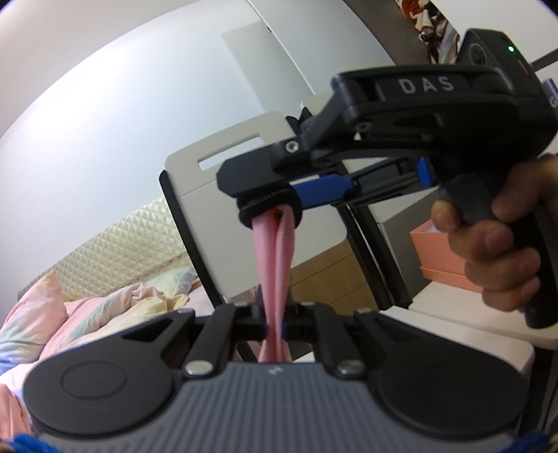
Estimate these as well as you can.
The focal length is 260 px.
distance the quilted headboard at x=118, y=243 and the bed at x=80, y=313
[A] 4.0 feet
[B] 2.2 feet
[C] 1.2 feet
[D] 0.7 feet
[B] 2.2 feet
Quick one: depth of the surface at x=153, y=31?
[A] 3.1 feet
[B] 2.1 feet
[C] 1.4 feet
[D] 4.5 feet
[D] 4.5 feet
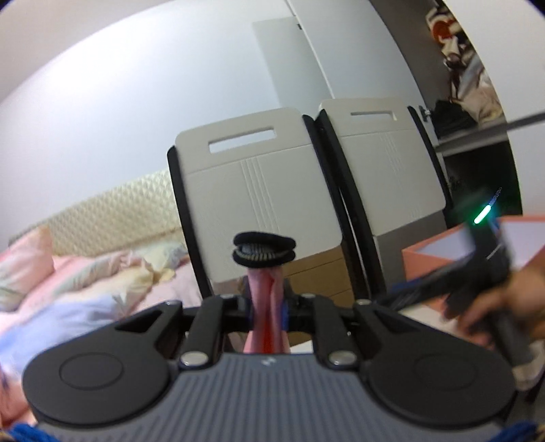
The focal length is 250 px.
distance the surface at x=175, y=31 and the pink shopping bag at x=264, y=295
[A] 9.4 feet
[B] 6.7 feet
[B] 6.7 feet
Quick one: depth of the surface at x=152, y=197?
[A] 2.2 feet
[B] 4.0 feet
[B] 4.0 feet
